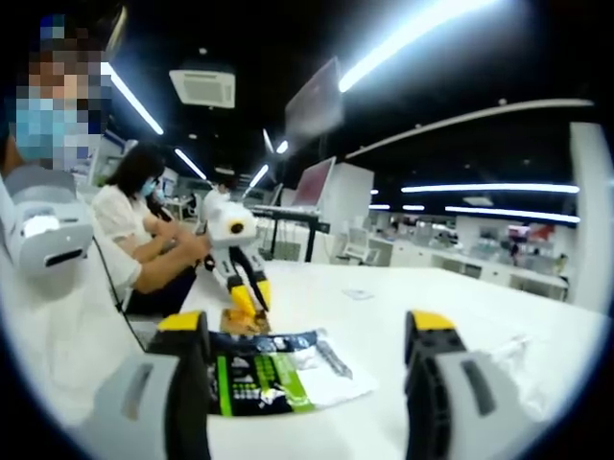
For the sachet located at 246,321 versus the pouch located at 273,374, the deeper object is the sachet.
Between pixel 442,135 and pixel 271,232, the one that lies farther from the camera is pixel 442,135.
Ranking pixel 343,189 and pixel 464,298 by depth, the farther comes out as pixel 343,189.
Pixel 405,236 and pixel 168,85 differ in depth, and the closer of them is pixel 168,85.
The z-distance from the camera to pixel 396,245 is 9.3 ft.
